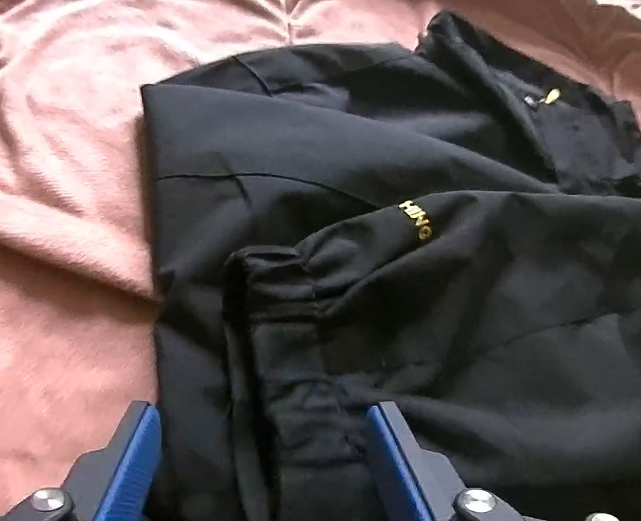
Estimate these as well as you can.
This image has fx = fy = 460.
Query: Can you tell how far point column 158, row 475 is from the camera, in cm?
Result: 13.0cm.
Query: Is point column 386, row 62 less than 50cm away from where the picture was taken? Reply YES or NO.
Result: YES.
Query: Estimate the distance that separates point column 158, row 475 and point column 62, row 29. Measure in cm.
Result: 30.5cm.
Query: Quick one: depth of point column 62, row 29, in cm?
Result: 26.3cm.
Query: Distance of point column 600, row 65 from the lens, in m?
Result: 0.468m.
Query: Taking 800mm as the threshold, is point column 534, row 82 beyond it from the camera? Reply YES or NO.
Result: NO.
